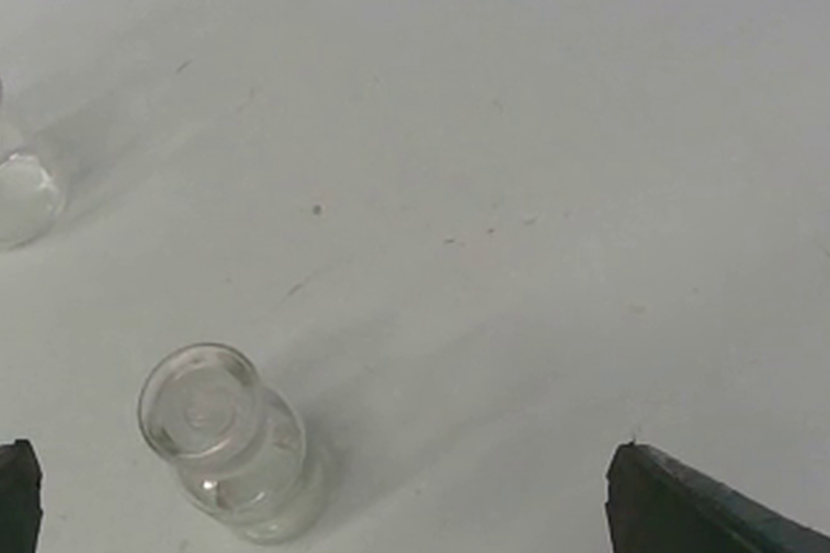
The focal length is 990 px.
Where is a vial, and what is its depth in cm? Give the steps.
Location: (220, 425)
Edges: (185, 489), (283, 402)
Span in the image = √((283 − 185)² + (489 − 402)²) = 131 px
Real span ≈ 3.9 cm
Depth = focal length × real span ÷ span in the image = 990 × 3.9 ÷ 131 = 29.5 cm
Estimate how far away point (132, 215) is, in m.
0.425
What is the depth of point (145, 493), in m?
0.375
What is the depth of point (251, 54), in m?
0.446
